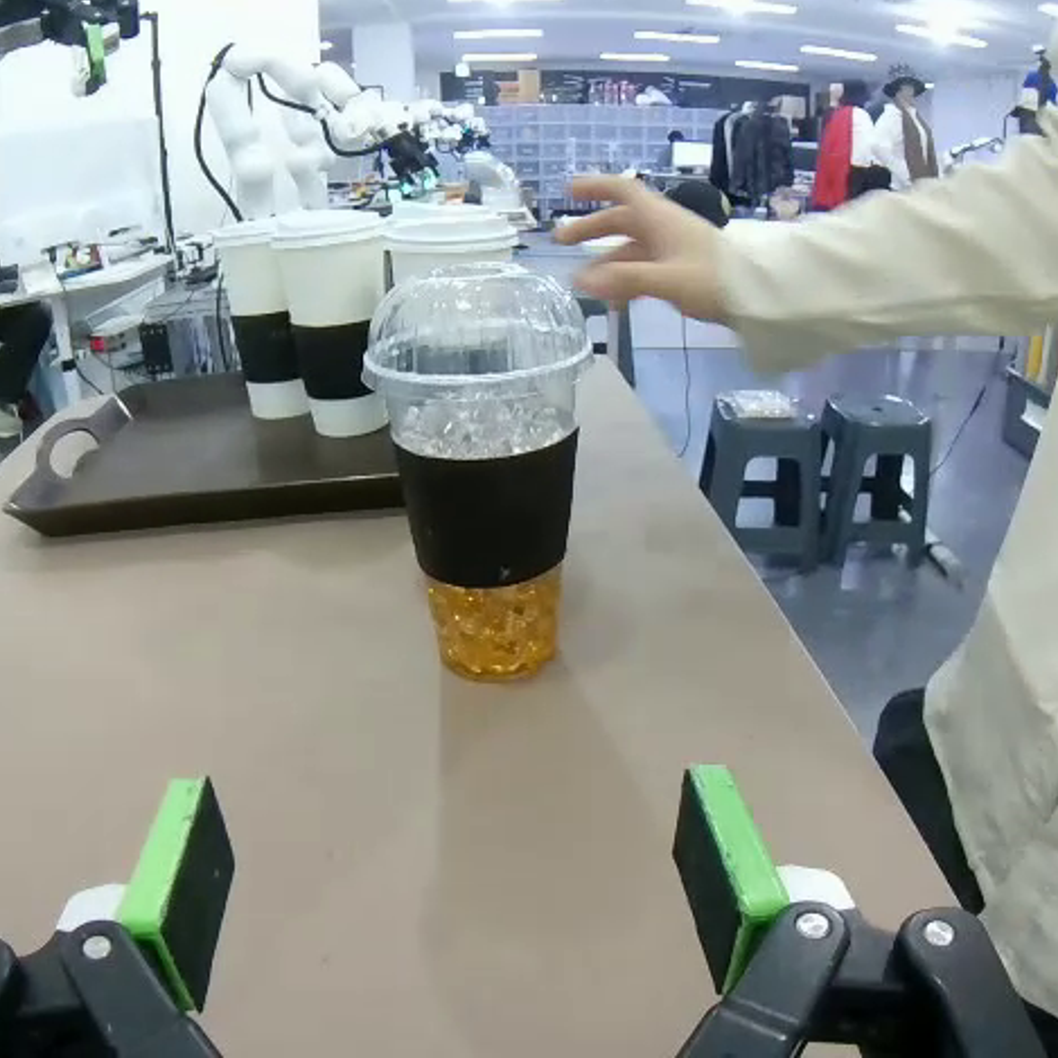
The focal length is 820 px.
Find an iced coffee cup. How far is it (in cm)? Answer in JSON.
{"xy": [479, 357], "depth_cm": 28.8}
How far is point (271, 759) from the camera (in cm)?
32.0
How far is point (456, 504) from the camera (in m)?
0.314
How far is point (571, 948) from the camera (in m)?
0.238
